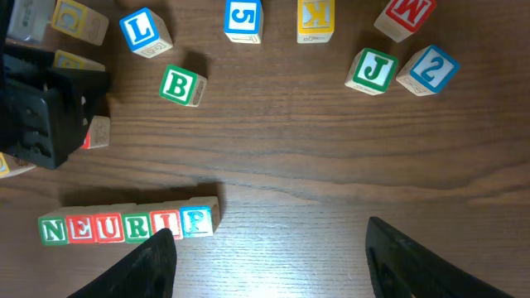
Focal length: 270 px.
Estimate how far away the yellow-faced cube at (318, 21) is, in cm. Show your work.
True span ~ 3.0 cm
Opposite edges: (297, 21), (334, 21)
Span in pixels = 334 - 297 = 37 px
Distance = focal length * true span / span in pixels = 270 * 3.0 / 37 = 21.9 cm
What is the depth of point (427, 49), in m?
0.22
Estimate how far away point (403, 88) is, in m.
0.25
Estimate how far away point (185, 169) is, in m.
0.28
